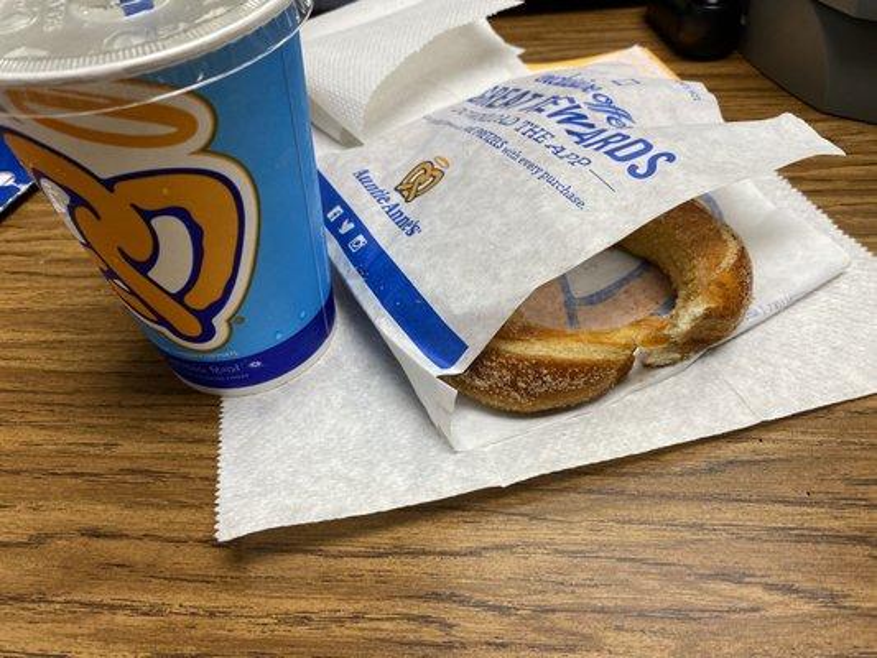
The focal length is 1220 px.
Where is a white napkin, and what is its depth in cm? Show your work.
Position in the image: (413, 463)
Edges: (221, 472), (872, 334)
Size in the image = sqrt((872 - 221)^2 + (472 - 334)^2) = 665 px
True size ≈ 25.9 cm
Depth = focal length * true size / size in the image = 1220 * 25.9 / 665 = 47.5 cm
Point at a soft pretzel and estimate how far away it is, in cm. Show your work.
Position in the image: (612, 352)
Edges: (481, 402), (744, 254)
Size in the image = sqrt((744 - 481)^2 + (402 - 254)^2) = 302 px
True size ≈ 11.8 cm
Depth = focal length * true size / size in the image = 1220 * 11.8 / 302 = 47.7 cm
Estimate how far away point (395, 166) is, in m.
0.551
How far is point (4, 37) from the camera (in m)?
0.414
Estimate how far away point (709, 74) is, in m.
0.672
